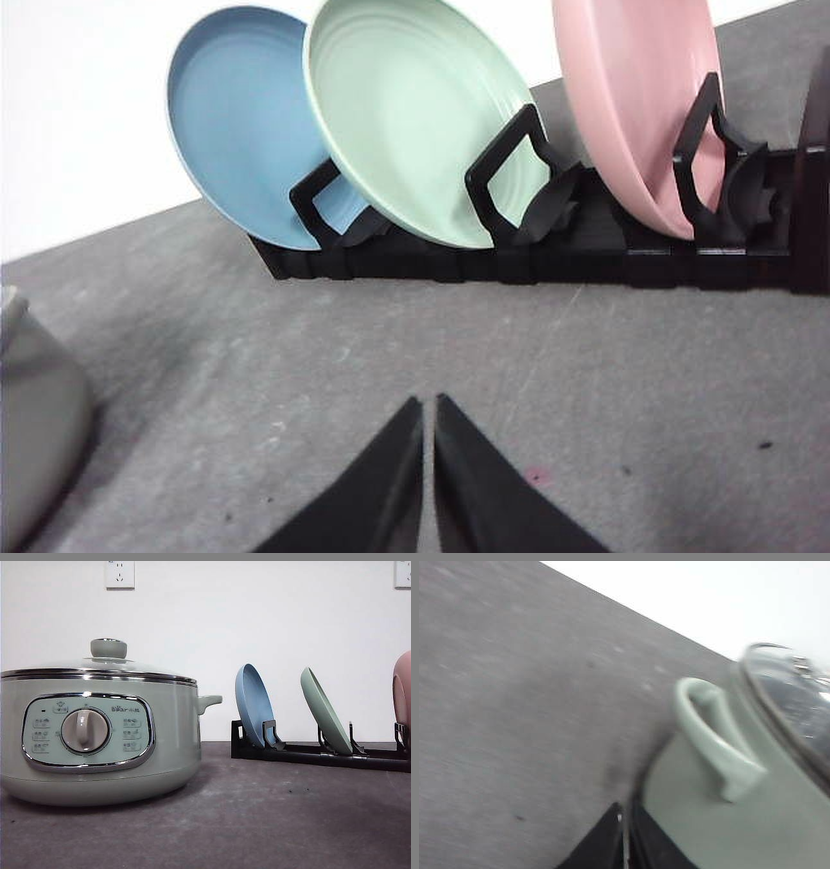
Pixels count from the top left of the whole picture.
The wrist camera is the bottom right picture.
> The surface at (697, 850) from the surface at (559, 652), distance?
about 0.311 m
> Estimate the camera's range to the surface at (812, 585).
about 0.686 m
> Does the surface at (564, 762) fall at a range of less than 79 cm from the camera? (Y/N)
Y
